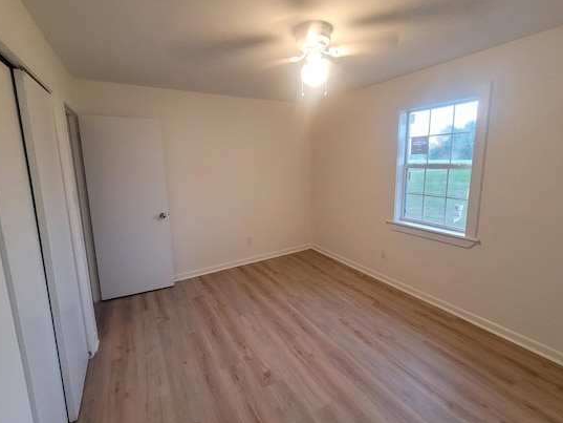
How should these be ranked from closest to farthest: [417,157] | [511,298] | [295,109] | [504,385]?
[504,385] < [511,298] < [417,157] < [295,109]

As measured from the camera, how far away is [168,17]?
4.88 feet

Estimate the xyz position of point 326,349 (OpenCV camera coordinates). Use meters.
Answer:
(0.36, 1.09, 2.12)

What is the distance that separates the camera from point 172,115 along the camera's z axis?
3.04m

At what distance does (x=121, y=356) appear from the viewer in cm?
212

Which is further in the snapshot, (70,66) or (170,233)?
(170,233)

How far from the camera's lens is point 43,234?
4.55 feet

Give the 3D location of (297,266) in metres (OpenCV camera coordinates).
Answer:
(0.23, 0.76, 3.71)

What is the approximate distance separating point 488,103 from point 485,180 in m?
0.62

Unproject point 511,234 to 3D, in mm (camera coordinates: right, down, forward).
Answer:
(1828, 178, 2022)

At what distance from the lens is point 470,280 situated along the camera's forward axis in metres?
2.32

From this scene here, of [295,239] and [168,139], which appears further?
[295,239]

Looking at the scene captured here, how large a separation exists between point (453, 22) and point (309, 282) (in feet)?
9.01

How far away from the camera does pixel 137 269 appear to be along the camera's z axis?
3028 millimetres

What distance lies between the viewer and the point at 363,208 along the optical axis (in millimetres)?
3292

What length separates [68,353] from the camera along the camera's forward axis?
5.22 ft

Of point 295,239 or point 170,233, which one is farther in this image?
point 295,239

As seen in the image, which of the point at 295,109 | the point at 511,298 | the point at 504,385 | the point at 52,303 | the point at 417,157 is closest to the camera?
the point at 52,303

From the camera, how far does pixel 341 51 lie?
1.99m

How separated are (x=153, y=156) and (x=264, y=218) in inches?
67.5

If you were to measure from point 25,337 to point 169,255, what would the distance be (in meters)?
2.13

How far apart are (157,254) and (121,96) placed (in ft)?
5.93

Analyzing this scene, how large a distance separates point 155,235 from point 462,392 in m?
3.09
